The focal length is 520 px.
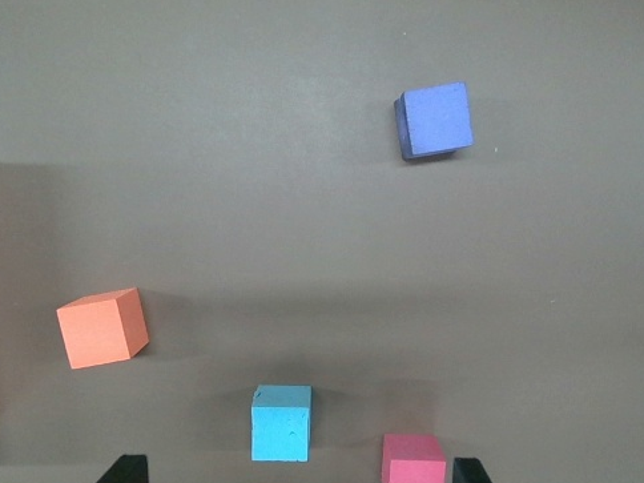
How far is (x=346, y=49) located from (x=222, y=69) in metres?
0.127

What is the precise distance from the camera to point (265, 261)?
55.5cm

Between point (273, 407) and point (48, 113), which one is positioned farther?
point (48, 113)

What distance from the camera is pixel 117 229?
55.1 centimetres

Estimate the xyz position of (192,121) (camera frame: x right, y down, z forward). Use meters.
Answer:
(-0.133, -0.122, 0.540)

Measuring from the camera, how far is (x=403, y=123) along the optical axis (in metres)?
0.503

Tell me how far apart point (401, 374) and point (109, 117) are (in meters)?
0.412

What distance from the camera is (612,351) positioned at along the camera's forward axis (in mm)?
567

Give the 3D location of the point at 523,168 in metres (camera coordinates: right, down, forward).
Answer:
(0.214, -0.077, 0.546)

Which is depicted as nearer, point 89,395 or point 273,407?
point 273,407

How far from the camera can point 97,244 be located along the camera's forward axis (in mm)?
553

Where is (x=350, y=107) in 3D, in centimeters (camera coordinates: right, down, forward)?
(3.0, -13.8, 54.0)

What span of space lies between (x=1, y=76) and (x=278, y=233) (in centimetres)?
31.9

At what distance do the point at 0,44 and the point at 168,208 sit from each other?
0.745ft

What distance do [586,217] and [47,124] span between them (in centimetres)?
57.5

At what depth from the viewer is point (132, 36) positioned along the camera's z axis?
0.532 metres

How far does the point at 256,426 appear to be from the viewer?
50.6cm

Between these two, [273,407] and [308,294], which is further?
[308,294]

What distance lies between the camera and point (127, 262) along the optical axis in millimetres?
555

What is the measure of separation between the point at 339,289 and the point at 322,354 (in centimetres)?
7.6

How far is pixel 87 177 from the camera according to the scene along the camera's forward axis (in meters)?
0.546
